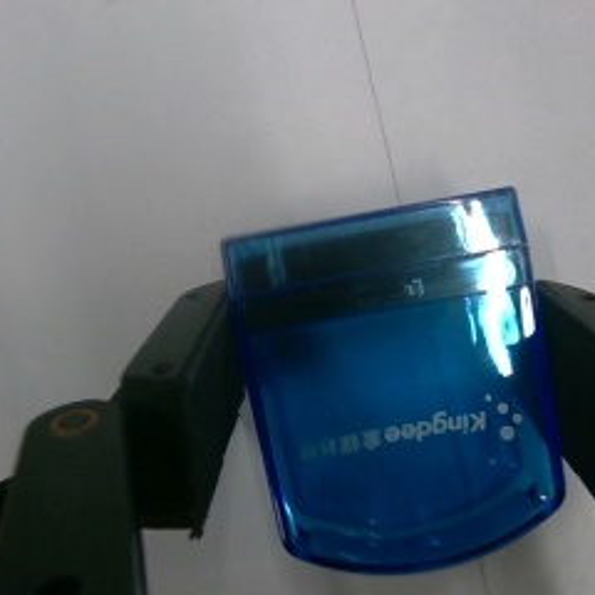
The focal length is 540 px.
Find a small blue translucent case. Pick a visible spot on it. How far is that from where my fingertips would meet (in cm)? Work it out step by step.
Where the fingertips would meet: pixel (376, 328), depth ≈ 11.2 cm
Small blue translucent case: pixel (383, 303), depth ≈ 8.7 cm
Forward = object depth - fingertip depth = 8.7 - 11.2 = -2.5 cm
Right of the fingertips ≈ -0.1 cm
Down from the fingertips ≈ -0.5 cm
Total distance = sqrt(forward^2 + right^2 + down^2) = sqrt((-2.5)^2 + (-0.1)^2 + (-0.5)^2) = 2.6 cm
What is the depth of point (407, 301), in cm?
8.7
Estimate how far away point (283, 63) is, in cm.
11.4
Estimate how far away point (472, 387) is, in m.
0.087
